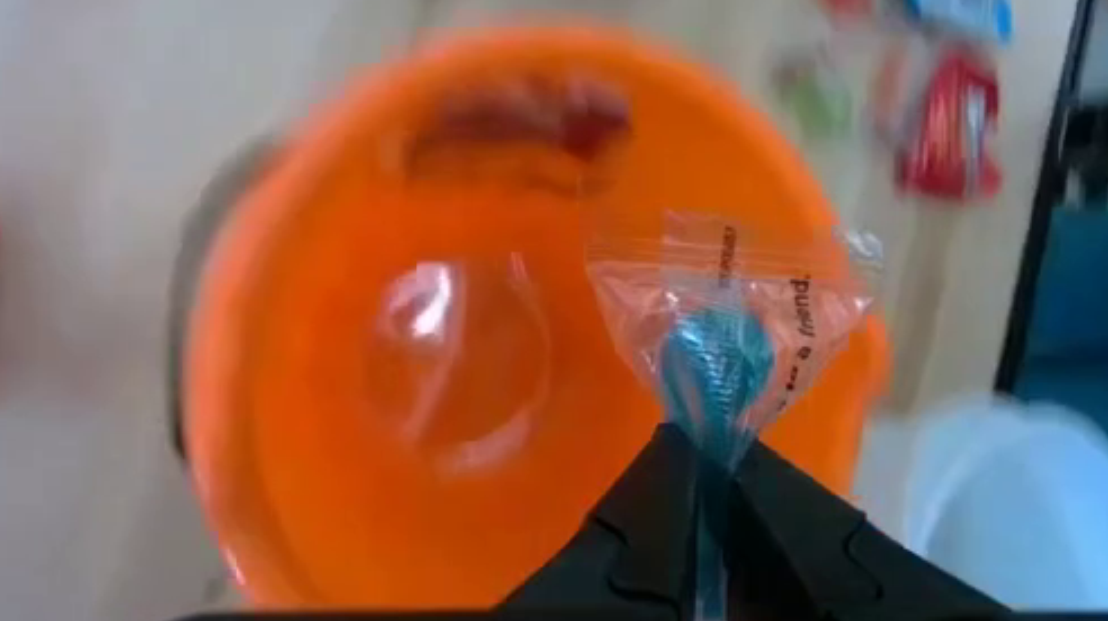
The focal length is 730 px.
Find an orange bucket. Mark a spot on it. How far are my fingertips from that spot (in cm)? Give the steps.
Where the fingertips would meet: pixel (707, 458), depth ≈ 11.0 cm
Orange bucket: pixel (415, 435), depth ≈ 27.3 cm
Ahead = object depth - fingertip depth = 27.3 - 11.0 = 16.3 cm
Right of the fingertips ≈ -9.4 cm
Down from the fingertips ≈ 2.0 cm
Straight-line distance = √(ahead² + right² + down²) = √(16.3² + (-9.4)² + 2.0²) = 18.9 cm
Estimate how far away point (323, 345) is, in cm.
25.0
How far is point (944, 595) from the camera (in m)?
0.06
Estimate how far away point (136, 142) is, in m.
0.23
